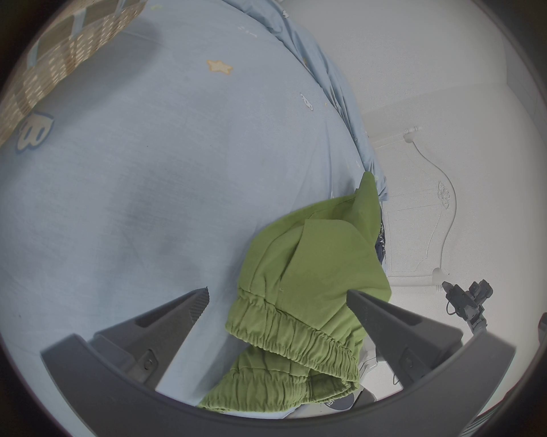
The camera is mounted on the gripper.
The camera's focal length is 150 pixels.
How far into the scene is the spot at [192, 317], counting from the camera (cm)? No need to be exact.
7cm.
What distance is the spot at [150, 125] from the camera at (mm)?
77mm.
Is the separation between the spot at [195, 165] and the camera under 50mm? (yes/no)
No.
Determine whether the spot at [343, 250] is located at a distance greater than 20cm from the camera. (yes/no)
No.
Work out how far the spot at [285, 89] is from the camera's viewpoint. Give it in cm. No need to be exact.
23cm.
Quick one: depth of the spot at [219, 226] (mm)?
112mm.
